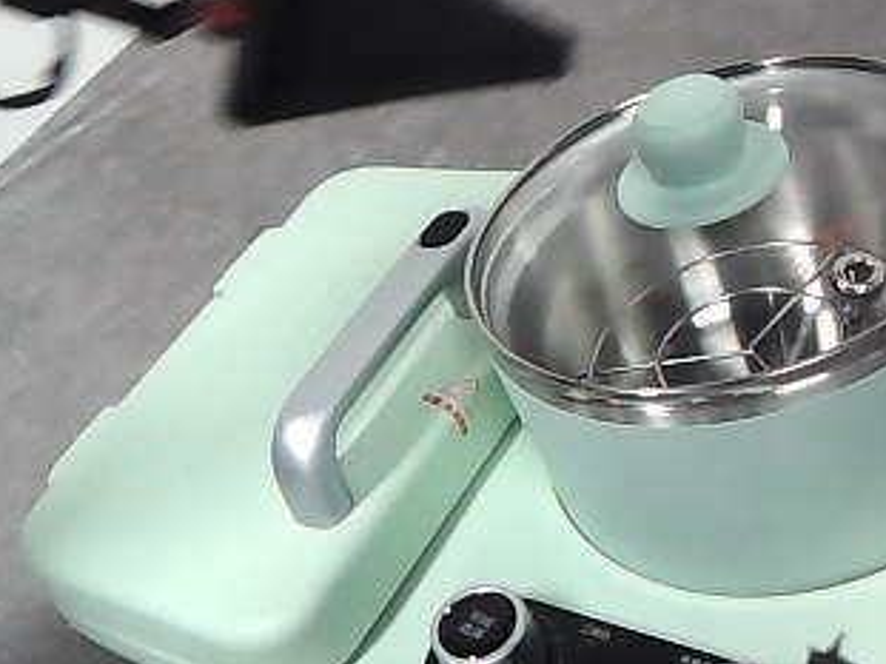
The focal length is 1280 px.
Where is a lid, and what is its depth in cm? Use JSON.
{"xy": [764, 226], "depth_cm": 38.0}
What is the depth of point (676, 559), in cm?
40.1
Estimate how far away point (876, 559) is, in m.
0.383
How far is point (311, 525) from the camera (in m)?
0.451
